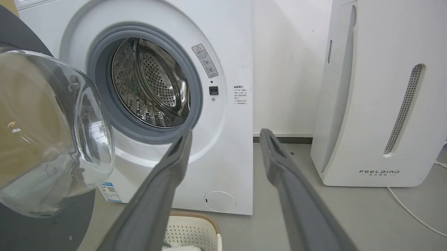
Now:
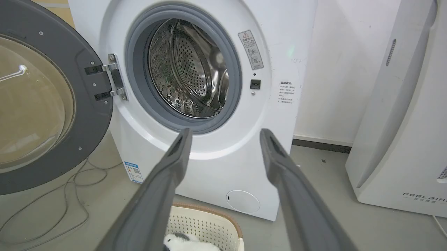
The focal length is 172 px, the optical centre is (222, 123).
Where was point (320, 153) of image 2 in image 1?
[288, 147]
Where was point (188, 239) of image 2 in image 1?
[170, 246]
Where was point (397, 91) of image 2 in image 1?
[338, 84]
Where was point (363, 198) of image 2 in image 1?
[327, 181]
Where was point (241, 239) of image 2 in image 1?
[218, 235]
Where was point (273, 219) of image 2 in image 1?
[250, 213]
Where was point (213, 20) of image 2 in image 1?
[168, 37]
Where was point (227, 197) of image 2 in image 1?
[205, 200]
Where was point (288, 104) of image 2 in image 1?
[244, 104]
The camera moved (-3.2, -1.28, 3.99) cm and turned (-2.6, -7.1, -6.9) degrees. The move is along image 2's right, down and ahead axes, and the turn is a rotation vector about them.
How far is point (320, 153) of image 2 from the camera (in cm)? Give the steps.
Match in image 1: (288, 147)
Lens distortion: small
Corrected for the turn = (288, 147) rotated by (2.6, 7.1, 6.9) degrees = (310, 150)
Parallax in x = 310 - 320 = -10 px
Pixels from centre = 310 - 222 = 88 px
Depth = (focal length · move right - pixels from centre · move ahead) / parallax = (172 · (-3.2) - 88 · 3.99) / (-10) = (-550.4 - 351.12) / (-10) = -901.52 / (-10) = 90.2 cm
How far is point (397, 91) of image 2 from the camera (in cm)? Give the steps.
Match in image 1: (338, 84)
Lens distortion: too large to triangulate
Estimated depth ≈ 45.9 cm
